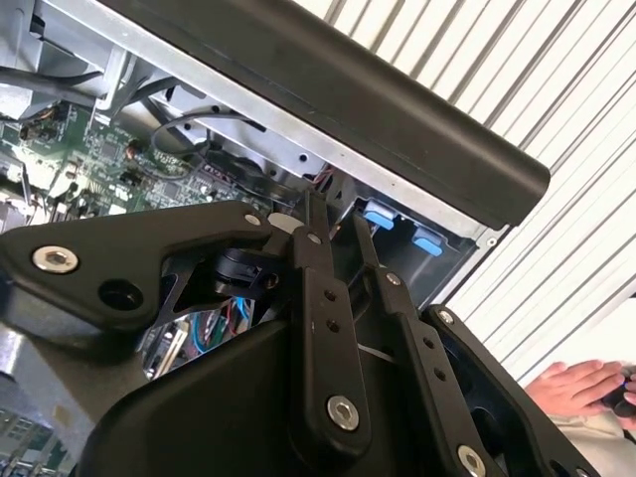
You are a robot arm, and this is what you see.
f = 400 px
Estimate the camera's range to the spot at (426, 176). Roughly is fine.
approx. 184 mm
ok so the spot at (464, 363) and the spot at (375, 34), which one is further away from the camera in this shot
the spot at (375, 34)
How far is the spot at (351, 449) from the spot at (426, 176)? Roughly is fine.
approx. 145 mm
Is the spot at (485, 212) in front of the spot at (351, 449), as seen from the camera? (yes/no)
no
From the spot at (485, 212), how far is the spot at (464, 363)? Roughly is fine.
approx. 105 mm
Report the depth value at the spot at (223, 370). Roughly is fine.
approx. 72 mm
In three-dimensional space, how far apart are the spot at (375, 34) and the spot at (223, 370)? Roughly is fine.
approx. 299 mm
